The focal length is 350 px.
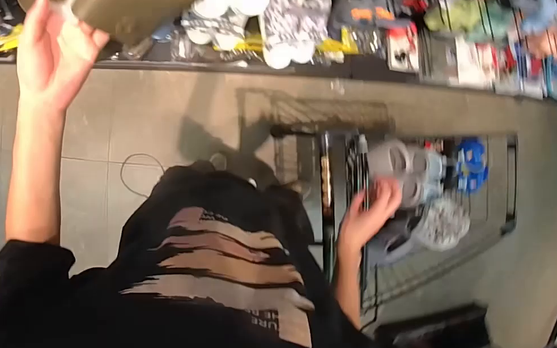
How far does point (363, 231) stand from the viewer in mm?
621

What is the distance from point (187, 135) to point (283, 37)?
0.763 meters

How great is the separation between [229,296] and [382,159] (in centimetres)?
88.0

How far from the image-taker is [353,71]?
152.7 cm

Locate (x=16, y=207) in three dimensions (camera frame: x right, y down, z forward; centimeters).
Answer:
(-31.5, 5.6, 33.9)

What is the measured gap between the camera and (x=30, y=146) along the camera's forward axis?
1.051 ft

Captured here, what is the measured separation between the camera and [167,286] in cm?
28.3

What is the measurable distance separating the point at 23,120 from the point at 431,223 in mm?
1170

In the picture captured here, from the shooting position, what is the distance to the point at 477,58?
1.544 meters

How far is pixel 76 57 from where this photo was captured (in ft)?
1.035

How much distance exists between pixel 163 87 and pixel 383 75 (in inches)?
40.62

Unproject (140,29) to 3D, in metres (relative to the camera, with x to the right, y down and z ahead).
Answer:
(-0.144, -0.149, 0.322)

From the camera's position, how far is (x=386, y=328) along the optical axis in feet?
6.285

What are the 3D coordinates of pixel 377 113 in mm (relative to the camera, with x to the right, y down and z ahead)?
(510, -290, 1718)

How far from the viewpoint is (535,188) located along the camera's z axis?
81.01 inches

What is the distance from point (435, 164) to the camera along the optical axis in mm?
1113
